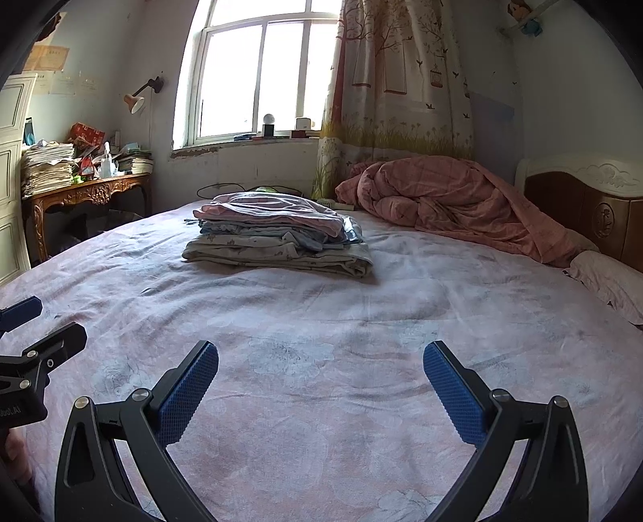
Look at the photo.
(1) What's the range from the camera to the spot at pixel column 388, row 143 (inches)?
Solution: 45.2 inches.
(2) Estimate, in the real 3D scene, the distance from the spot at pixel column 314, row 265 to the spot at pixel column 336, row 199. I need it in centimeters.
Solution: 78.5 centimeters.
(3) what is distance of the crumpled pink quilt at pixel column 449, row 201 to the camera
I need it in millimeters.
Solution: 818 millimeters.
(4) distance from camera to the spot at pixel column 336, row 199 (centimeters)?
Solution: 113.7 centimeters.
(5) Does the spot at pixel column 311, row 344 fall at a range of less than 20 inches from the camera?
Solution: Yes.
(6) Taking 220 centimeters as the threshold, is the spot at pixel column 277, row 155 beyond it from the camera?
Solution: No.
